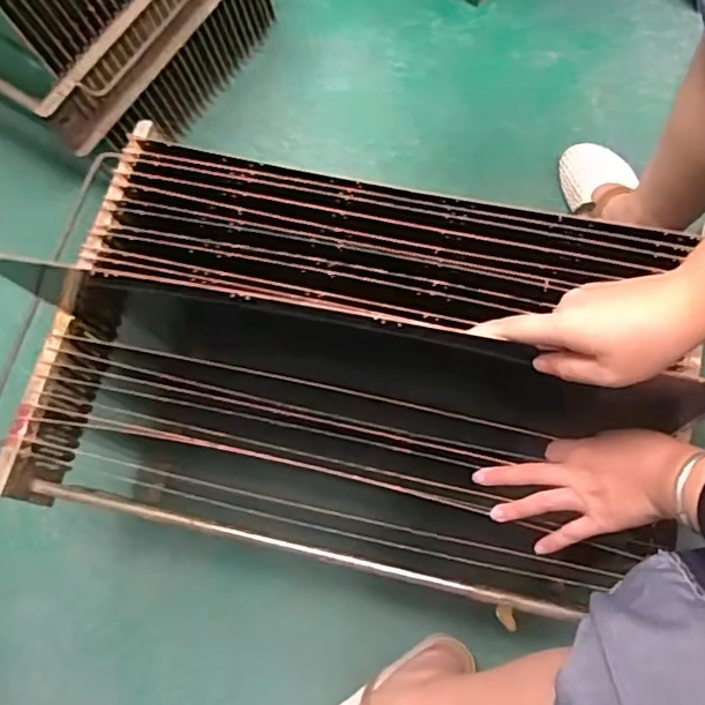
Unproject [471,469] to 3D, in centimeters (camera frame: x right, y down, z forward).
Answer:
(10.6, 10.2, 54.7)

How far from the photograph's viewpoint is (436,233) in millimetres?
610

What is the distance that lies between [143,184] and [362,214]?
0.719ft

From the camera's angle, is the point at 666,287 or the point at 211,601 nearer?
the point at 666,287

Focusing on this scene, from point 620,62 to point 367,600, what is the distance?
2.669 feet

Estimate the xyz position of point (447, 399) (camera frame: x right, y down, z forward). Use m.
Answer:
(0.120, 0.059, 0.774)

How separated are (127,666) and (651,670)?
24.66 inches

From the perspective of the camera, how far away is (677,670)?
332 millimetres

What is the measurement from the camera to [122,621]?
777 mm

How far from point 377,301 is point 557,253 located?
17.3 cm

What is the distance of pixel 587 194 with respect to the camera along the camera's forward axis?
0.809m

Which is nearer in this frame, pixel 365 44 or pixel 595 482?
pixel 595 482

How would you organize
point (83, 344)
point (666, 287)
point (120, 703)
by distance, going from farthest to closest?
point (120, 703)
point (83, 344)
point (666, 287)

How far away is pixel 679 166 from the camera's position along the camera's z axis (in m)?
0.607

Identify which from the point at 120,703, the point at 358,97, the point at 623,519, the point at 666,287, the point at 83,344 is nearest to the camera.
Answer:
the point at 666,287

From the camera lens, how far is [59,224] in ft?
3.074

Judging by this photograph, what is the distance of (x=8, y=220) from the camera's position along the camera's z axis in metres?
0.946

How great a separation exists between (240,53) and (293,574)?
2.379ft

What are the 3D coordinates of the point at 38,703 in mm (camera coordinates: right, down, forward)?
(-351, 402, 756)

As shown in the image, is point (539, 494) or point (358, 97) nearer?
point (539, 494)

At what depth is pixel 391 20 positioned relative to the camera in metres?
0.973

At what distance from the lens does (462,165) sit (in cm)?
91.3

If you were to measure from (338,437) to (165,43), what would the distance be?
53.4 cm
